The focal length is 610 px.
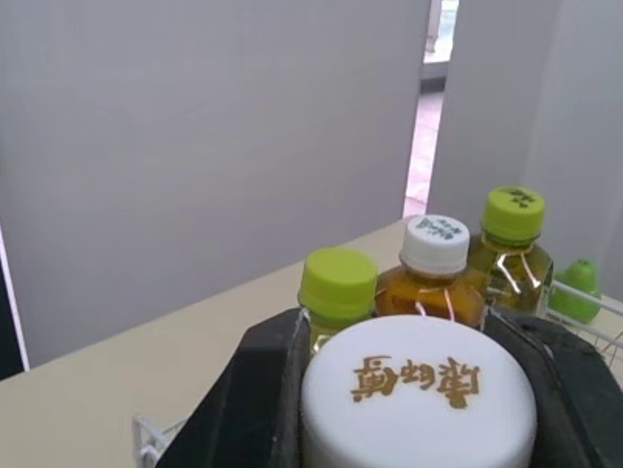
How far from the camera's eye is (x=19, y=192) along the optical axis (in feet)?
2.300

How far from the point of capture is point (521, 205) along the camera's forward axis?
31.1 cm

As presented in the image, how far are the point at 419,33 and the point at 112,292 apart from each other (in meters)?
0.659

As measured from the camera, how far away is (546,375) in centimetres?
7.4

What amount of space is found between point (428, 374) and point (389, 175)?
109.8cm

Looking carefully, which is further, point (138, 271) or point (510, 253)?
point (138, 271)

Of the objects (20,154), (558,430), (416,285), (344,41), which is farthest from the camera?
(344,41)

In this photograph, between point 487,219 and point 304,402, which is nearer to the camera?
point 304,402

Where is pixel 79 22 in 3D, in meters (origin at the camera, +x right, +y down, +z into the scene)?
(-0.247, -0.226, 0.679)

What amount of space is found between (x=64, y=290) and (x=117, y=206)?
124mm

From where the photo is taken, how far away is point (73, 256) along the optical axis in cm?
77.5

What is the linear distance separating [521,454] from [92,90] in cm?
72.7

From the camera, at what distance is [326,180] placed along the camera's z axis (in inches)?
40.79

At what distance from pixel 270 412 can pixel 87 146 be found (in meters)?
0.729

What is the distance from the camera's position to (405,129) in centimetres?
113.5

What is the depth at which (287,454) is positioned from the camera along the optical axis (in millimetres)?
65

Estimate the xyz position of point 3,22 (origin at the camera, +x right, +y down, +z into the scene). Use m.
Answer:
(-0.301, -0.207, 0.624)

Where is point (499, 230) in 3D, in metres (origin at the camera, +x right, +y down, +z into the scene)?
(0.097, -0.002, 0.312)

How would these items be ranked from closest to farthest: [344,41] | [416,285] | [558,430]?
[558,430] < [416,285] < [344,41]

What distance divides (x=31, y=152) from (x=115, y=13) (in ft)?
0.591

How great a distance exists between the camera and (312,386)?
0.078 meters

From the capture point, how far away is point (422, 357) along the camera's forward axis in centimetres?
8.0
